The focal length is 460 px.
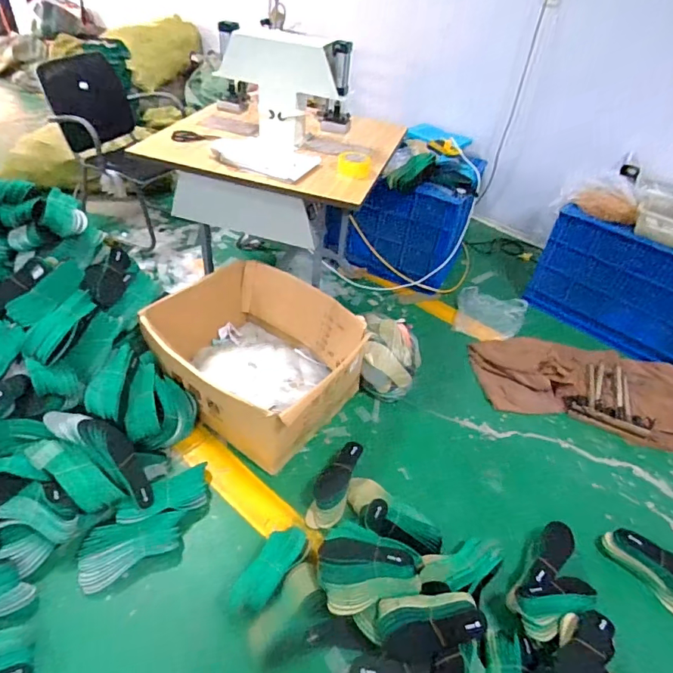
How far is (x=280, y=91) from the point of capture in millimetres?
1918

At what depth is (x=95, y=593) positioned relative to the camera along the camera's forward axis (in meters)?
1.31

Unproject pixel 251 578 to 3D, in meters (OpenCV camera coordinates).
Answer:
(-0.239, 0.680, 1.303)

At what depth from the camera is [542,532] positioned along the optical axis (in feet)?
5.18

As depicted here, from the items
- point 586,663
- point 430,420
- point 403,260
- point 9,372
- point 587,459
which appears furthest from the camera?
point 403,260

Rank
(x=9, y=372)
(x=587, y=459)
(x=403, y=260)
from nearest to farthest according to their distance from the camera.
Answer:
(x=9, y=372)
(x=587, y=459)
(x=403, y=260)

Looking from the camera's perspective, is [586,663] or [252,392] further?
[252,392]

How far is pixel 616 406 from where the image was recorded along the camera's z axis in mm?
2065

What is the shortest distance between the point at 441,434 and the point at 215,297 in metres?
1.19

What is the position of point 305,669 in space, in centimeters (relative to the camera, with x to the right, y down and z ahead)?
(-7.7, 82.2, 114.7)

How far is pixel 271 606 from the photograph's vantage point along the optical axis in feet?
4.10

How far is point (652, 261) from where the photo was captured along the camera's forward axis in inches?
95.71

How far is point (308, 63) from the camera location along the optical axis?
6.003 ft

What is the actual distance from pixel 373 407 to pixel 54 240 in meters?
1.43

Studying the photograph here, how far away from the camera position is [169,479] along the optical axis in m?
1.57

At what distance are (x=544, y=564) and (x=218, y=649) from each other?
957 mm

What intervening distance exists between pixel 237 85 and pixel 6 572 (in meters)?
1.95

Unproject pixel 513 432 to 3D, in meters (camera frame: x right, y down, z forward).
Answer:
(0.748, 0.409, 1.969)

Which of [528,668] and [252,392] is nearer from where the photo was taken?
[528,668]

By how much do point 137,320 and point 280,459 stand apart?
2.405 feet

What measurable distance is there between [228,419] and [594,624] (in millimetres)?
1232

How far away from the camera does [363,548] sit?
1.37 metres
